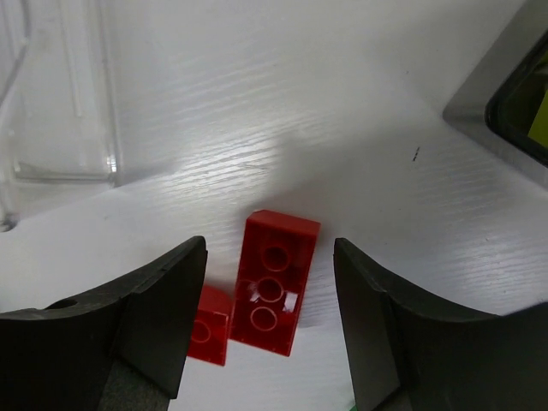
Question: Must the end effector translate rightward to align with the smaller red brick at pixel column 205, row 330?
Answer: No.

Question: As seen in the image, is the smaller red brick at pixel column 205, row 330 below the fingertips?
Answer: Yes.

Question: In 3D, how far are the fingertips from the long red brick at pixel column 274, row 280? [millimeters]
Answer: 16 mm.

